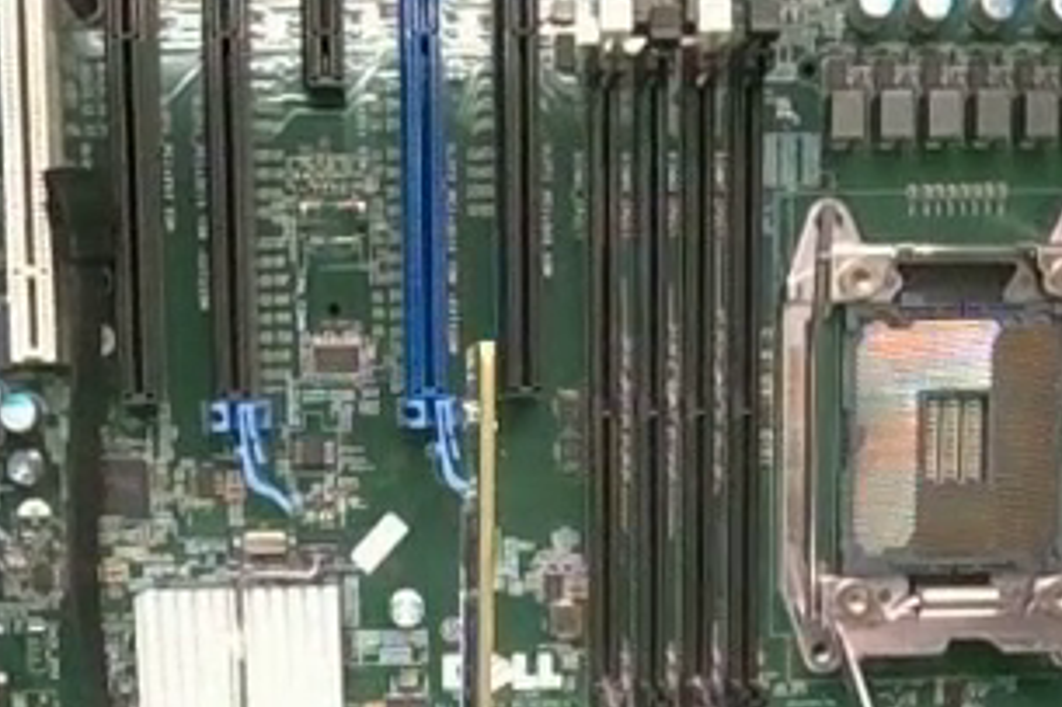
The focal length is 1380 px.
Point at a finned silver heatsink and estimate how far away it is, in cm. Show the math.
Position in the image: (238, 666)
Opposite edges: (141, 688), (339, 680)
Size in the image = sqrt((339 - 141)^2 + (688 - 680)^2) = 198 px
Physical size: about 4.3 cm
Distance = focal length * physical size / size in the image = 1380 * 4.3 / 198 = 30.0 cm
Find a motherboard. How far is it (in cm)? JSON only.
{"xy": [673, 141], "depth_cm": 29.4}
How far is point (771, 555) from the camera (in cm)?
30.5
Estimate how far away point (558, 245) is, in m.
0.297
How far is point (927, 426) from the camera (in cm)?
30.1
